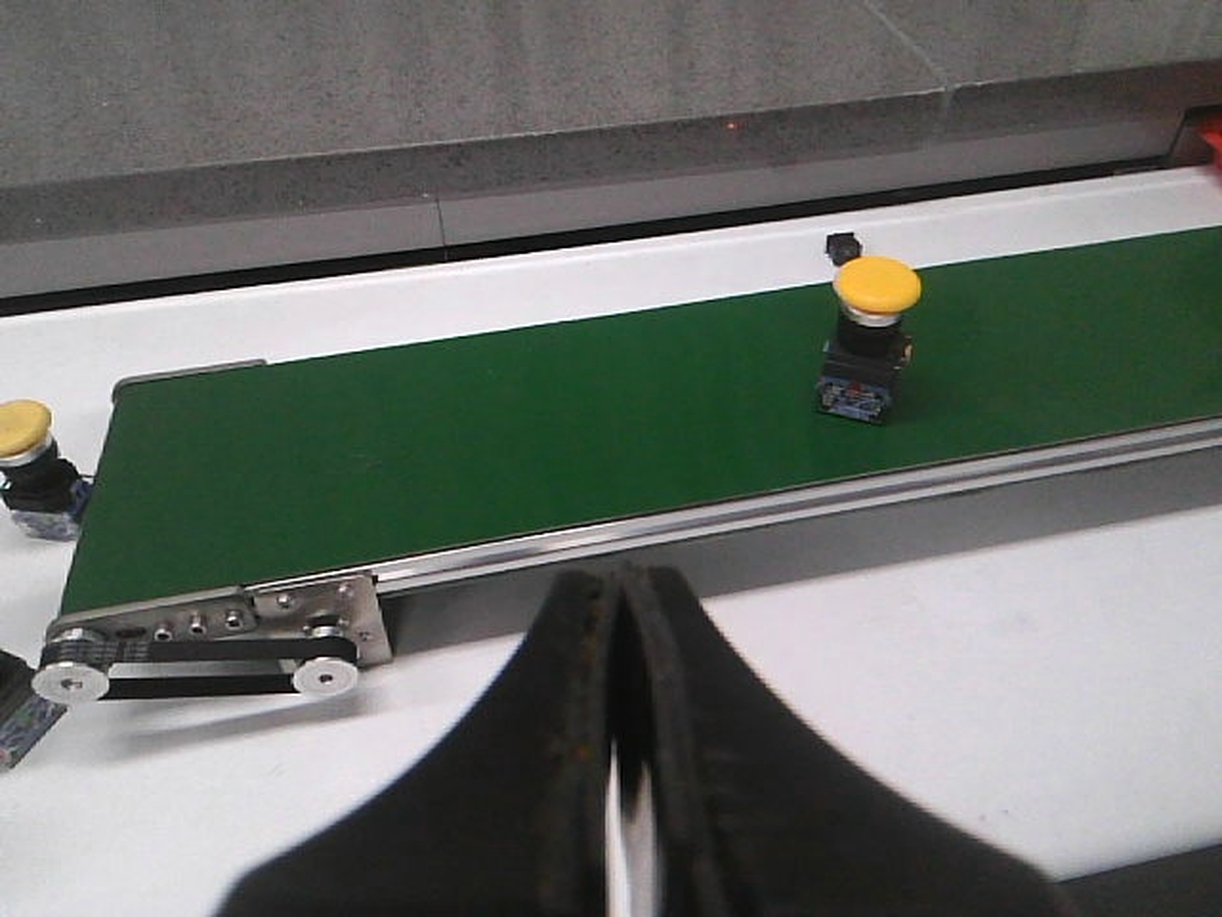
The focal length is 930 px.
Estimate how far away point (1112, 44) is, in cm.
71.3
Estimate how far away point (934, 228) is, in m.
0.711
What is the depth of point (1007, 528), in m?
0.499
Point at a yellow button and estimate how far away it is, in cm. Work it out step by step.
Location: (875, 285)
Edge pixels: (836, 276), (919, 293)
Size in the image = √((919 - 836)² + (293 - 276)²) = 85 px
Actual size ≈ 3.7 cm
Distance = focal length · actual size / size in the image = 930 · 3.7 / 85 = 40.5 cm
